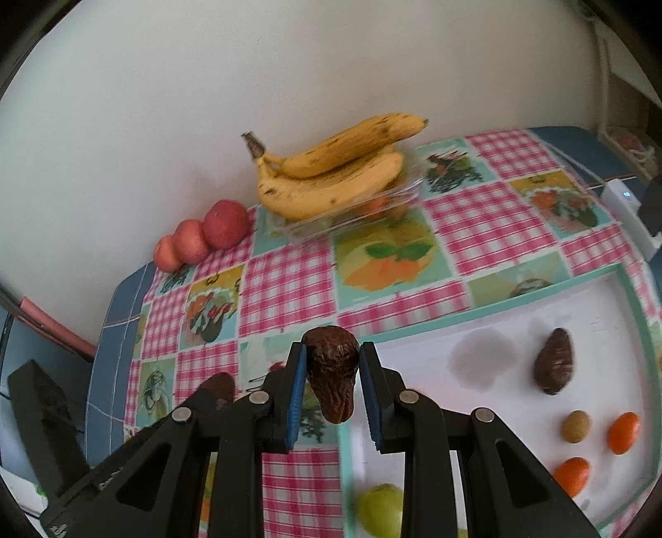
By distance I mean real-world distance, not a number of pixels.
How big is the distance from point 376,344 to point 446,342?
0.199 feet

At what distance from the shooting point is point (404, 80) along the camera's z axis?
0.26 metres

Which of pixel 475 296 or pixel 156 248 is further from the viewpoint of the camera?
pixel 156 248

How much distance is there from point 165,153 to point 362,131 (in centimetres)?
33.9

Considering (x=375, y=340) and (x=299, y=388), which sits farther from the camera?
(x=375, y=340)

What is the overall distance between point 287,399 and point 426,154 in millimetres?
381

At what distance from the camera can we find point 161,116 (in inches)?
10.80

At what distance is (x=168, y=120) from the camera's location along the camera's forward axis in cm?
28.5

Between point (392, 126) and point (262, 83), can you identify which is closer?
point (392, 126)

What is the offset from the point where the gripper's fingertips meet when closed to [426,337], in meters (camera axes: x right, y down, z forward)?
(0.079, 0.008, 0.068)

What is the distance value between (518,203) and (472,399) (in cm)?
22.5

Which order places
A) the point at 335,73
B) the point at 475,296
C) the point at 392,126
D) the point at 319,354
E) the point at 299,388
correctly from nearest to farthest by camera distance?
the point at 299,388, the point at 319,354, the point at 475,296, the point at 392,126, the point at 335,73

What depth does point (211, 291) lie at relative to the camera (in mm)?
349

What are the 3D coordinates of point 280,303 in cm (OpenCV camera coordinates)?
(-5.6, 2.1, 28.3)

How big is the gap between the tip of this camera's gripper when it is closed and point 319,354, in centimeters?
1.2

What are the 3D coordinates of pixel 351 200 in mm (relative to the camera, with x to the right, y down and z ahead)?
(23, -86, 252)

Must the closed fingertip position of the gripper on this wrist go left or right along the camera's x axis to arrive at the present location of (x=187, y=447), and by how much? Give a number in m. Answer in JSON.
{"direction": "left", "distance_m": 0.041}

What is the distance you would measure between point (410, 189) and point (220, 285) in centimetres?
28.4

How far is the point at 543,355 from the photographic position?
0.438 feet

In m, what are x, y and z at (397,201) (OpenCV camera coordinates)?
(0.068, -0.084, 0.242)

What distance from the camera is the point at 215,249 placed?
420 mm

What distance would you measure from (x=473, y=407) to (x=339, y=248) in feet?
0.72

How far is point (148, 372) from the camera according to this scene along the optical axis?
325mm

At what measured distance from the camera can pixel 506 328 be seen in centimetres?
17.6

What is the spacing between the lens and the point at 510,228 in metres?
0.21

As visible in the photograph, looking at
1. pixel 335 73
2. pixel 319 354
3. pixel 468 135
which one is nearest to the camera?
pixel 319 354

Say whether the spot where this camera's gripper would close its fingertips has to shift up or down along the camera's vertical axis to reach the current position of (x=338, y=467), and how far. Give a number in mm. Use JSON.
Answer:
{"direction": "down", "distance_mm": 119}
